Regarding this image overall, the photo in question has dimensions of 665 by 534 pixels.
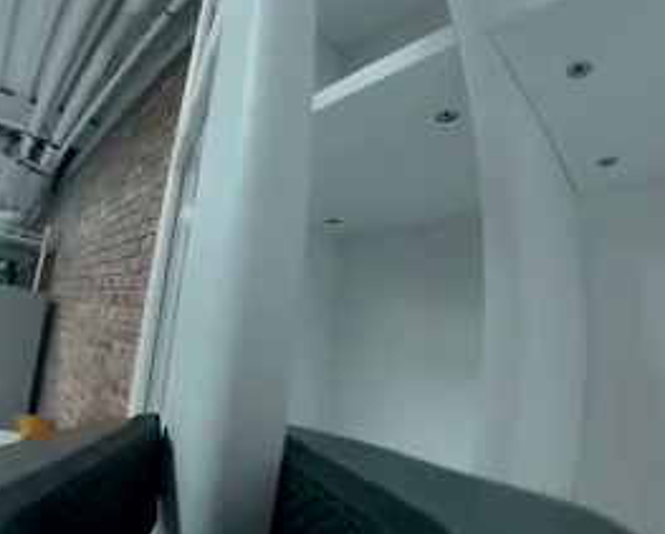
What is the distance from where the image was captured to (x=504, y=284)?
0.15 m

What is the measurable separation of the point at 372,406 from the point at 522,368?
1.068 feet

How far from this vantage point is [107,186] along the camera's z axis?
1613 mm

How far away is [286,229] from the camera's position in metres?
0.09

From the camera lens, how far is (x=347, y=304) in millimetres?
498

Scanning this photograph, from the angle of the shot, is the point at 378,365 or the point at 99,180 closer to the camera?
the point at 378,365

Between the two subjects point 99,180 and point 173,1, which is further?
point 99,180

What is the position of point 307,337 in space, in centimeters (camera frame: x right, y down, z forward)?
(-2.8, 8.5, 46.4)

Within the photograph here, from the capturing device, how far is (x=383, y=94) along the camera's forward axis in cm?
23.1

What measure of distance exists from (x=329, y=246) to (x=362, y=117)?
0.26 m

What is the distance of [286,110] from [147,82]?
74.18 inches

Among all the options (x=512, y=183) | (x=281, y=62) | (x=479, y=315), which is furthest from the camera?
(x=479, y=315)

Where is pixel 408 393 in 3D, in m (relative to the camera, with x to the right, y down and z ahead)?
(0.085, 0.136, 0.427)

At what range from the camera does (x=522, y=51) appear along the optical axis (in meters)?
0.18

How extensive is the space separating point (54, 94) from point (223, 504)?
84.76 inches

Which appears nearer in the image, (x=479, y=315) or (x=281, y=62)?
(x=281, y=62)

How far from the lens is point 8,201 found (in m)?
3.13

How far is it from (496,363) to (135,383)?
0.941 feet

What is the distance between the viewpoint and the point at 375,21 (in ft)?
1.73

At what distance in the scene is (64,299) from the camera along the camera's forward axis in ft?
5.81

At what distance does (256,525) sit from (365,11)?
0.61 m

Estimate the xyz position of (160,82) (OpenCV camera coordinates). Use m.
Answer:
(-0.715, -0.816, 1.430)

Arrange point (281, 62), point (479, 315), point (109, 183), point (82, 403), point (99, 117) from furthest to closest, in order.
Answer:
1. point (99, 117)
2. point (109, 183)
3. point (82, 403)
4. point (479, 315)
5. point (281, 62)
